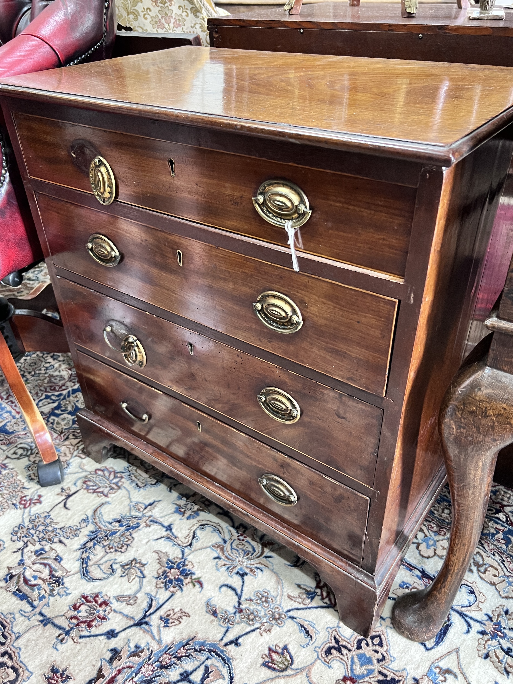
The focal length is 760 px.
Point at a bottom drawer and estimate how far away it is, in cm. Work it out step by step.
Position in the image: (230, 459)
Opposite edges: (78, 368), (363, 533)
Span in pixels = sqrt((363 - 78)**2 + (533 - 368)**2) = 329 px
True span ~ 56.4 cm
Depth = focal length * true span / span in pixels = 760 * 56.4 / 329 = 130.3 cm
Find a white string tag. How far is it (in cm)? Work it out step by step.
Position in the image: (292, 243)
Opposite edges: (291, 221), (297, 271)
Span in pixels = sqrt((297 - 291)**2 + (271 - 221)**2) = 50 px
True span ~ 6.4 cm
Depth = focal length * true span / span in pixels = 760 * 6.4 / 50 = 97.3 cm
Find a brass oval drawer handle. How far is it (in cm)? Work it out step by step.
Position in the image: (282, 203)
Opposite edges: (257, 193), (310, 215)
Span in pixels = sqrt((310 - 257)**2 + (215 - 193)**2) = 57 px
True span ~ 7.3 cm
Depth = focal length * true span / span in pixels = 760 * 7.3 / 57 = 97.3 cm
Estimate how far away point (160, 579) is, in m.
1.341
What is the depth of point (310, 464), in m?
1.151
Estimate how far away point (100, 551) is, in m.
1.397
